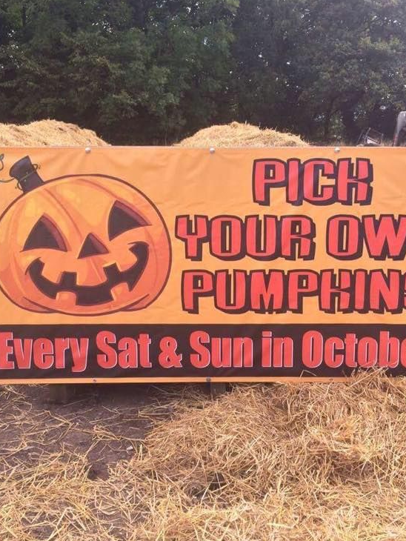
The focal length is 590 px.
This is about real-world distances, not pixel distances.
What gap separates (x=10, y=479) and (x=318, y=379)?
1.76 m

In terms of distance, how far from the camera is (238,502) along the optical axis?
107 inches

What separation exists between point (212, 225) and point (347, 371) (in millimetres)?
1179

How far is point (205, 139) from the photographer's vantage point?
15.8 metres

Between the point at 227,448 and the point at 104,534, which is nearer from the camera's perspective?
the point at 104,534

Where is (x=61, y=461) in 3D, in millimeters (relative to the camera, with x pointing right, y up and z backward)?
(-732, -990, -3111)

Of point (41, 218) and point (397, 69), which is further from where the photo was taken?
point (397, 69)

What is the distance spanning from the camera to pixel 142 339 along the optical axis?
3.51m

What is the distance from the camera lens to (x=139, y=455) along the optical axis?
312cm

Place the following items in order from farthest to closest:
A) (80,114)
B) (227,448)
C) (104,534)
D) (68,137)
1. (80,114)
2. (68,137)
3. (227,448)
4. (104,534)

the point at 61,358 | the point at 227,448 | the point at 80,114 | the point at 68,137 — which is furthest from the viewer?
the point at 80,114

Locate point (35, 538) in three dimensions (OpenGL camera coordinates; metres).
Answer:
(-0.70, -1.12, -2.53)

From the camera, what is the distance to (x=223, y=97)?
31694 mm

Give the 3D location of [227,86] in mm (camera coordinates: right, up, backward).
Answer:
(1348, 10015, -31414)

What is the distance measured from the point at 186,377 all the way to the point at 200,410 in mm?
208

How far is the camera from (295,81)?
32.3 m

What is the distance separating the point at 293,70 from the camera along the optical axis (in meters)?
31.8

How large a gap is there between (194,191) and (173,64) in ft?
84.6

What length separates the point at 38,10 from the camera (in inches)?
996

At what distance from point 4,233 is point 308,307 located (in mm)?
1821

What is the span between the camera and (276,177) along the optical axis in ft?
10.9

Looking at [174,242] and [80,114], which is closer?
[174,242]

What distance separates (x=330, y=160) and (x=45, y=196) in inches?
65.1
